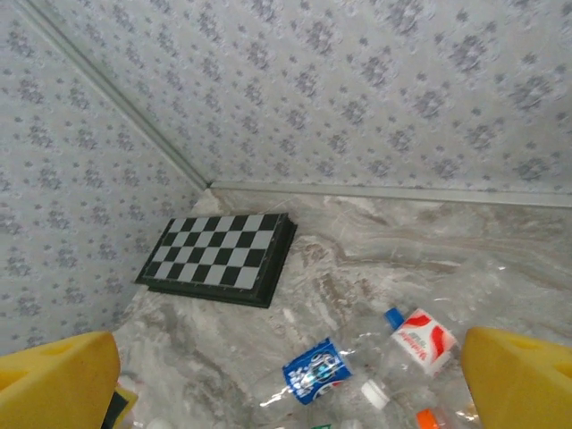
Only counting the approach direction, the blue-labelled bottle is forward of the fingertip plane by 24.6 centimetres.
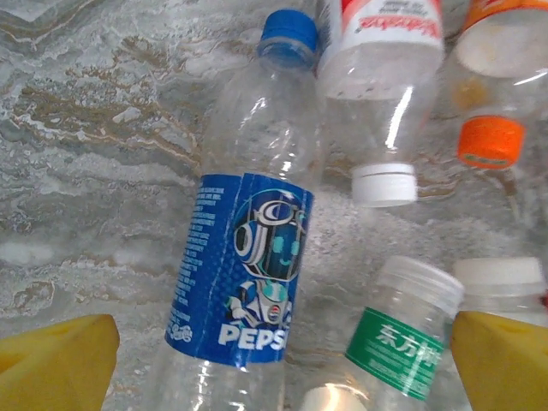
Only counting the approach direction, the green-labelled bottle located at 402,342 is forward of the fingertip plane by 4.1 centimetres.
